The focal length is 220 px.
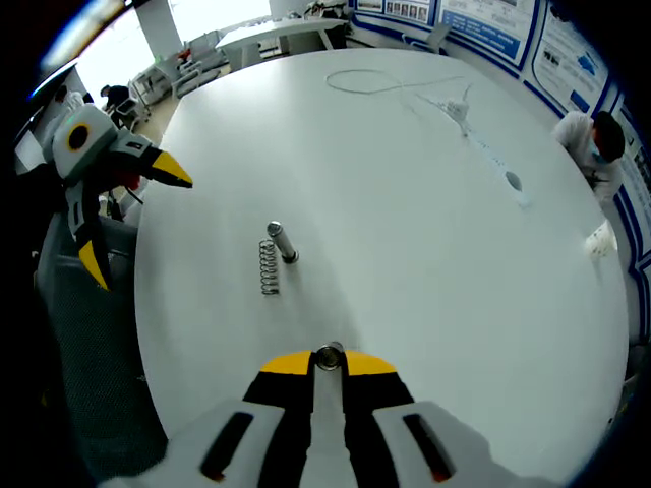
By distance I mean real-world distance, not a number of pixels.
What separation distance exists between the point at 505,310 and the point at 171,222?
1.422 ft

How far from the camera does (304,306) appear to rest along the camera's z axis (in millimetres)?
190

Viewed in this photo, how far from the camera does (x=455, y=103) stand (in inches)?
10.58

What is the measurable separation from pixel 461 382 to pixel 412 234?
16.5cm

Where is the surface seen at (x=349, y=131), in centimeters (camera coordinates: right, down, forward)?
(3.0, -17.5, 28.1)

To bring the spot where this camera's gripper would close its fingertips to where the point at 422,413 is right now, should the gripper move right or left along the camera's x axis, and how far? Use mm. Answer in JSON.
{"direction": "right", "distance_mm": 25}

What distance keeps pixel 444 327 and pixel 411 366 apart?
48 millimetres

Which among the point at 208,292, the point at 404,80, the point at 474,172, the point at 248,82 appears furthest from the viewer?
the point at 248,82

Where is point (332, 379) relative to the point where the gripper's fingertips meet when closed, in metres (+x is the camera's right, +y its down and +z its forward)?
(-0.002, 0.051, 0.037)

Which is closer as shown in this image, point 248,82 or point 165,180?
point 165,180

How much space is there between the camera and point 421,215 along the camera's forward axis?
0.726 ft

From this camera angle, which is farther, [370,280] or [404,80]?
[404,80]

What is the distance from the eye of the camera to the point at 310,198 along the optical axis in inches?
9.24

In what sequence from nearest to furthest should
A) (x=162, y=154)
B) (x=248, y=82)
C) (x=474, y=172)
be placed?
1. (x=162, y=154)
2. (x=474, y=172)
3. (x=248, y=82)

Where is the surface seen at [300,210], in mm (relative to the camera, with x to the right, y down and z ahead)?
(-31, -43, 230)

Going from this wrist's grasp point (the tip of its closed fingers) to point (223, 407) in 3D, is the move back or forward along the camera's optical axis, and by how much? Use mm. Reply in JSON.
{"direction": "back", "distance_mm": 76}

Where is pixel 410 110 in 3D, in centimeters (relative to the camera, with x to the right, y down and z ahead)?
(14.7, -25.4, 30.8)

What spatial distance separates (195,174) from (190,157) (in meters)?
0.060

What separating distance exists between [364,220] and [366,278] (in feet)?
0.205

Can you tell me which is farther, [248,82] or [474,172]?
[248,82]

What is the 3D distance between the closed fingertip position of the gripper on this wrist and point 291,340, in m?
0.067

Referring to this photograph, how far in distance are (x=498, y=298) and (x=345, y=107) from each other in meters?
0.366

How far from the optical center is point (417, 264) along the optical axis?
20.0 centimetres

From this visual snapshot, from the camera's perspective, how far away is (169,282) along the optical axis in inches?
8.00

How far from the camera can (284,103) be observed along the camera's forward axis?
32.8cm

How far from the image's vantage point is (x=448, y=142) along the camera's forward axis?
0.892ft

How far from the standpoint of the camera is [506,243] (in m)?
0.203
